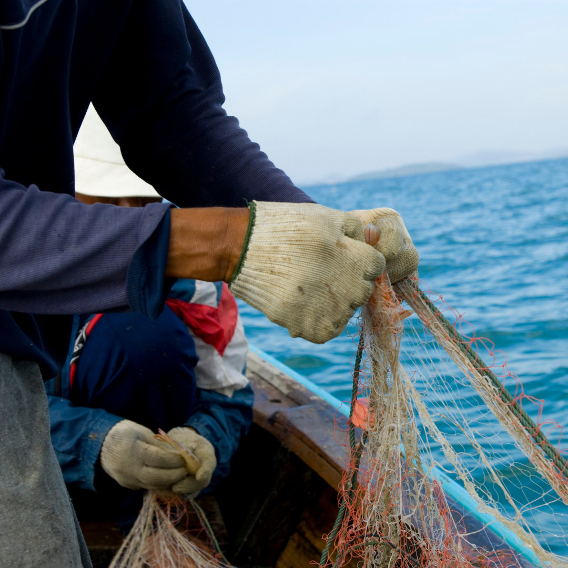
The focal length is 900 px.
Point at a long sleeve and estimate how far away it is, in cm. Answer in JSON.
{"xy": [222, 425], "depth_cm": 148.8}
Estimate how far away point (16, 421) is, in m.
0.991
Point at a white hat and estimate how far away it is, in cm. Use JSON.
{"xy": [104, 163], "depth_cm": 162.0}
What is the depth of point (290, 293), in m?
0.973
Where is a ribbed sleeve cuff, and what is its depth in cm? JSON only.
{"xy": [151, 271], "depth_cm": 94.6}
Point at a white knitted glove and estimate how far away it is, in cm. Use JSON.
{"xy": [306, 268], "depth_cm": 97.3}
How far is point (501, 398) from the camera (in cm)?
109.9
